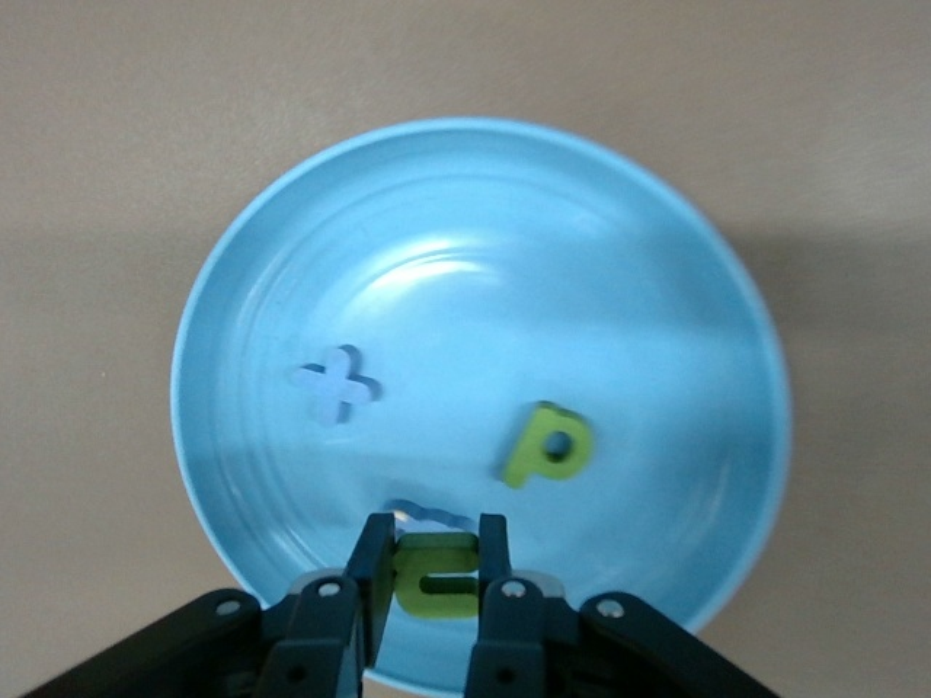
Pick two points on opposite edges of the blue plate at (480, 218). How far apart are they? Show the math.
Real size ≈ 19.3 cm
Edges: (175, 349), (788, 386)
Size in pixels = √((788 − 175)² + (386 − 349)²) = 614 px
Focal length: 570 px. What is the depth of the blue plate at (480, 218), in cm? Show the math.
Distance from the camera = focal length × real size / size in pixels = 570 × 19.3 / 614 = 17.9 cm
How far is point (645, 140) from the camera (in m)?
0.179
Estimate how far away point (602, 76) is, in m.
0.176
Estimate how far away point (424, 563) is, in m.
0.148
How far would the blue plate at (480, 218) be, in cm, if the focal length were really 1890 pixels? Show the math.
Distance from the camera = focal length × real size / size in pixels = 1890 × 19.3 / 614 = 59.4 cm
